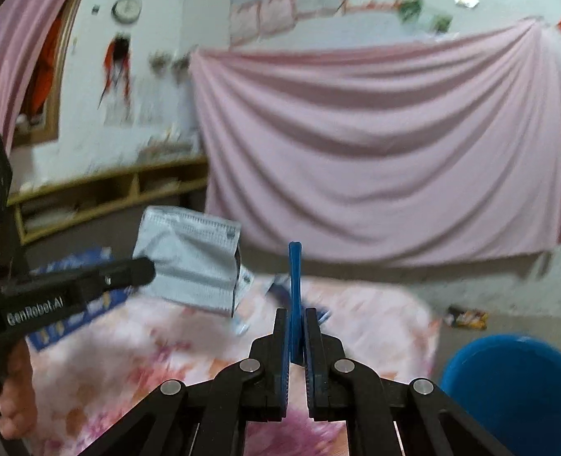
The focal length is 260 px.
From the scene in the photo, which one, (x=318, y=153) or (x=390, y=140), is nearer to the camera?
(x=390, y=140)

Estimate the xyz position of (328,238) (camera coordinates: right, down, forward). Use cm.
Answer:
(20.7, 4.2, 108.3)

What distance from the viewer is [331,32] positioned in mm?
907

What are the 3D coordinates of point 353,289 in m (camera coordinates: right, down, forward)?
(0.105, 0.088, 0.350)

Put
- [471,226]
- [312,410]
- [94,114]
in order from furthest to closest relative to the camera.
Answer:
[94,114] > [471,226] > [312,410]

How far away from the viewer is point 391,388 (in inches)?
2.53

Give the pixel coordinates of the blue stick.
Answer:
(295,279)

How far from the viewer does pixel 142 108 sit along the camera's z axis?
1.172 m

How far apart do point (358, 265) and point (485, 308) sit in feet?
2.339

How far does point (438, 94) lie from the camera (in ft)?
2.519

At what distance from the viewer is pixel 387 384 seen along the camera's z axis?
0.066m

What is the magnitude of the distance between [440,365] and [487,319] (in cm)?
44.0

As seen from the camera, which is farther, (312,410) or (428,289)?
(428,289)

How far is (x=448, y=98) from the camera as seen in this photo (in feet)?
2.459

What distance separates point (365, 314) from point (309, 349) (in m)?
0.236

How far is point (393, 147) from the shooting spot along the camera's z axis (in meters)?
0.911

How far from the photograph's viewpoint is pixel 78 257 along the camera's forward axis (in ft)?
1.123

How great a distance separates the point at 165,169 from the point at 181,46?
3.029ft
